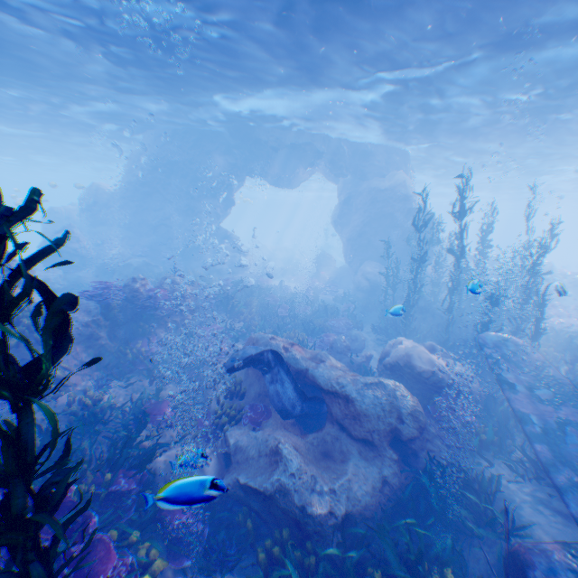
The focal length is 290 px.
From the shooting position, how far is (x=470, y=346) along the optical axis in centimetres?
1346

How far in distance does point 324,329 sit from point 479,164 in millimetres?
25224

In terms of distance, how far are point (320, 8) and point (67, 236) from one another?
450 inches

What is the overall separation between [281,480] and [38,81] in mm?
22656

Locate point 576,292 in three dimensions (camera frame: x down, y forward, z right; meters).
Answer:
(0.29, 26.27, 26.14)

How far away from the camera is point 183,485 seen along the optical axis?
2445mm

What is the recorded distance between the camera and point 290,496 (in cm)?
595

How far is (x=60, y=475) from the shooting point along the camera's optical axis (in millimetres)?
2480

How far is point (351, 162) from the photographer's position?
78.2ft

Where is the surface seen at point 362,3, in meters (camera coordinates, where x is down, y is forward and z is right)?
(-8.94, 9.04, 2.30)

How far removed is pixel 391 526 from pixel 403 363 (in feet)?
15.3

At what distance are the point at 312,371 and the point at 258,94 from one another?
15152 millimetres

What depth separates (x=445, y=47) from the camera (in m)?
10.9

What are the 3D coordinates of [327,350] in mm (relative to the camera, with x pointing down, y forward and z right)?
(2693, 12578, 1671)

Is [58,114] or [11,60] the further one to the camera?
[58,114]

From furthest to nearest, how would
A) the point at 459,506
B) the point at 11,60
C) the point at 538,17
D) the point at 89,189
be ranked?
the point at 89,189 > the point at 11,60 > the point at 538,17 > the point at 459,506

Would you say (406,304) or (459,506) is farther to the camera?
(406,304)

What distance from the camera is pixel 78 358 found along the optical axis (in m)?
9.16

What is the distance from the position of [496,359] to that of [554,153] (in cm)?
2483

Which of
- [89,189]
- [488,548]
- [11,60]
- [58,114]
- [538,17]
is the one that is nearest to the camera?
[488,548]

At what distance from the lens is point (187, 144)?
74.5 feet

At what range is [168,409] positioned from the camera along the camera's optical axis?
8320 millimetres

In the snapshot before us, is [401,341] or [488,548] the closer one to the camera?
[488,548]
